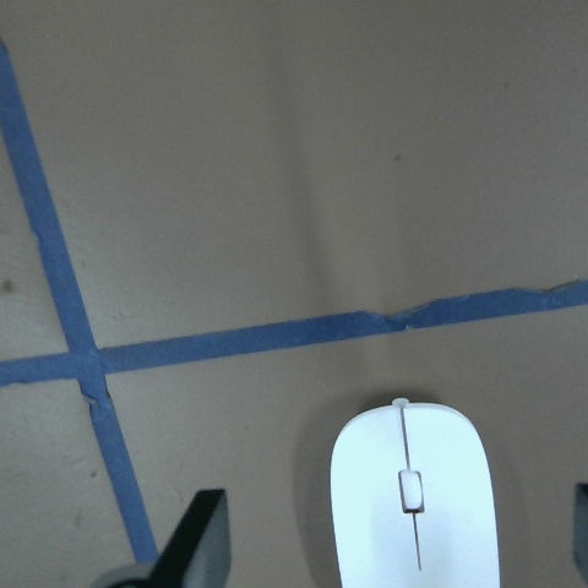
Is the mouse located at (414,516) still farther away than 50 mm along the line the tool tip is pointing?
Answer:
no
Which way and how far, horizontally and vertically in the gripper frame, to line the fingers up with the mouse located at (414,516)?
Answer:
9 mm to the right, then 23 mm down
